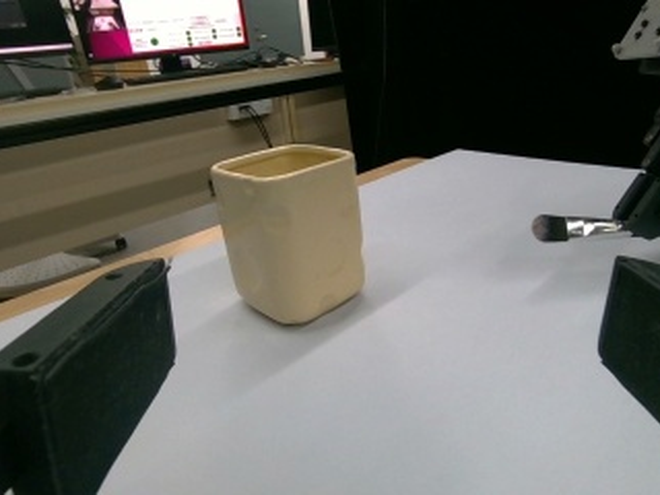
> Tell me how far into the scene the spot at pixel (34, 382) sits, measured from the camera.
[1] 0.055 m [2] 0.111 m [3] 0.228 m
[1] 0.055 m
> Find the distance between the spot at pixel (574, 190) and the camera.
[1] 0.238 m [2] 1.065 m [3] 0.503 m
[3] 0.503 m
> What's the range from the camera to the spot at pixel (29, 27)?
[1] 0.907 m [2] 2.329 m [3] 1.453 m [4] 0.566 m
[3] 1.453 m
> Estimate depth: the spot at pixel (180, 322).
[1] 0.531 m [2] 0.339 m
[2] 0.339 m
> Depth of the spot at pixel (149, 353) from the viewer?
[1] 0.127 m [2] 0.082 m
[2] 0.082 m
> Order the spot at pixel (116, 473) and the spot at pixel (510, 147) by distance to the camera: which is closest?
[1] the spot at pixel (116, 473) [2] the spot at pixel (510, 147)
[1] the spot at pixel (116, 473)
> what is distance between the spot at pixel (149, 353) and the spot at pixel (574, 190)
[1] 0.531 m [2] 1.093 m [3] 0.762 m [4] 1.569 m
[1] 0.531 m
